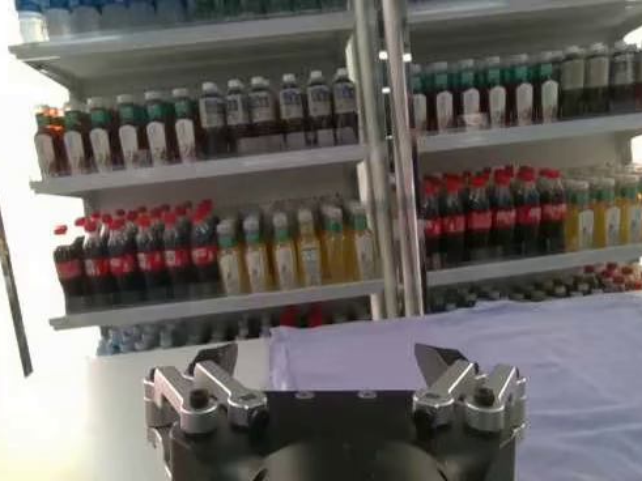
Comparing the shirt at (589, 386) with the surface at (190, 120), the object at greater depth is the surface at (190, 120).
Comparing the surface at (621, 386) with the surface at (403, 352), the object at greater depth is the surface at (403, 352).
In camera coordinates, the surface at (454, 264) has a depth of 121 centimeters.
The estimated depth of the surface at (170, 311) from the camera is 111 centimeters.
